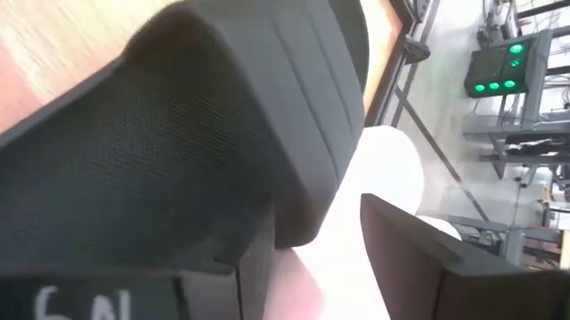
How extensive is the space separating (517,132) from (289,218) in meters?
3.76

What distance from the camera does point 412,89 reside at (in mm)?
2341

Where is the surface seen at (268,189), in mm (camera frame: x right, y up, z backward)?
(-5, -10, -99)

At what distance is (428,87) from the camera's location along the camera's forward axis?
251.2 centimetres

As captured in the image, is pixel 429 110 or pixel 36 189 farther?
pixel 429 110

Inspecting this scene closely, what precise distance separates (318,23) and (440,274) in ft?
0.29

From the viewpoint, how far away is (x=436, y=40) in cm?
257.4

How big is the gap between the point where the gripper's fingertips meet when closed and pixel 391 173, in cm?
10.4

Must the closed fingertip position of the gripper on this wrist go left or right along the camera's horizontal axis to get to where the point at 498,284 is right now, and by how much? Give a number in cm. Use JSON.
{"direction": "right", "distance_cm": 2.4}

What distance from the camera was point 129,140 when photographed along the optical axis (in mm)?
91

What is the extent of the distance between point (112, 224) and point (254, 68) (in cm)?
6.6

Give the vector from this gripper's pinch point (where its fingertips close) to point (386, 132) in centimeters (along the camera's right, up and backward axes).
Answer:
(5.7, 3.7, -8.3)

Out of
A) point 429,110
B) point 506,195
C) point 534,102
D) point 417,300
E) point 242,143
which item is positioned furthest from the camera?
point 506,195

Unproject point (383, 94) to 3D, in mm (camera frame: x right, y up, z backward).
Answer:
(166, 112, -487)

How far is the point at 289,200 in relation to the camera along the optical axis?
0.326 ft

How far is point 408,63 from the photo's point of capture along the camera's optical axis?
550 mm

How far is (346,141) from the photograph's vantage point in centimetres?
11.8

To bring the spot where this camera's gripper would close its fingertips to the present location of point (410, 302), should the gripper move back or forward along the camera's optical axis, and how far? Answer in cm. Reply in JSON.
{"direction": "back", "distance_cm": 3.7}

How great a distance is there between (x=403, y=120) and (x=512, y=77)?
160.3cm

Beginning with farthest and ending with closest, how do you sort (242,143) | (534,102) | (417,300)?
(534,102) > (242,143) > (417,300)

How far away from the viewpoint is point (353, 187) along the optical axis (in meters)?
0.17

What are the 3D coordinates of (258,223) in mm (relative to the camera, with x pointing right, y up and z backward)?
(-7, -18, -82)

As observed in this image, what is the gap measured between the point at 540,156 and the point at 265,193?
3.95 meters

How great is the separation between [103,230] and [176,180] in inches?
1.04

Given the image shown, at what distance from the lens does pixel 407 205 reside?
20.3cm

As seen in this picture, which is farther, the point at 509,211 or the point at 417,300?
the point at 509,211

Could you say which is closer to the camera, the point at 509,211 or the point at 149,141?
the point at 149,141
